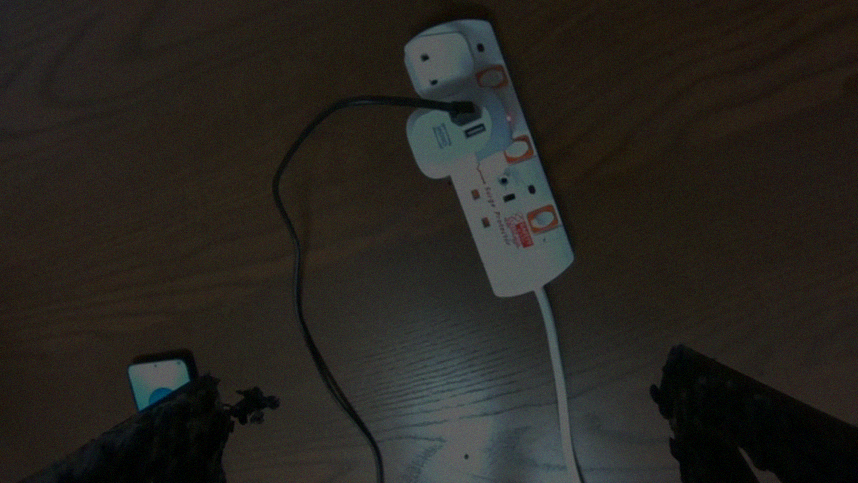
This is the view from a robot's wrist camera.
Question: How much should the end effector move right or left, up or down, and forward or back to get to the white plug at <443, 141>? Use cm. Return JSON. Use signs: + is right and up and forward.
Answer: {"right_cm": 1.1, "up_cm": 0.9, "forward_cm": 22.4}

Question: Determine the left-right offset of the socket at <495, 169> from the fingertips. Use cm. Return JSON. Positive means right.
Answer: {"right_cm": 4.9}

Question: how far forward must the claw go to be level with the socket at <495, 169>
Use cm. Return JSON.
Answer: {"value_cm": 23.9}

